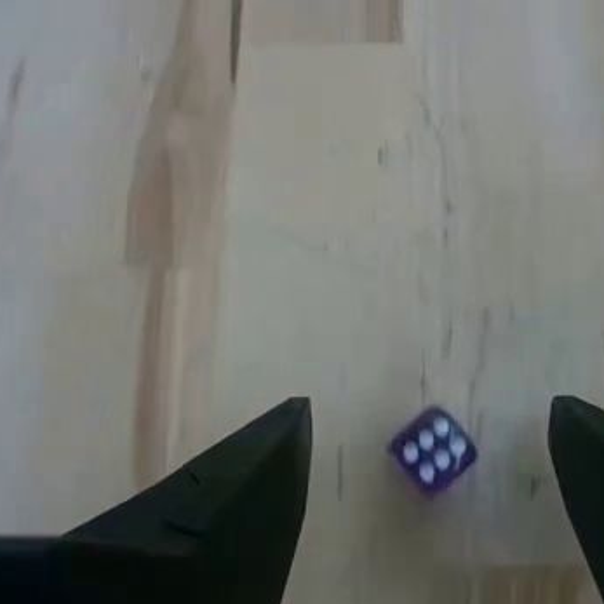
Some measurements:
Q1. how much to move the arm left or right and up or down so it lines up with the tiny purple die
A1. Left: 0.0 in / down: 0.3 in

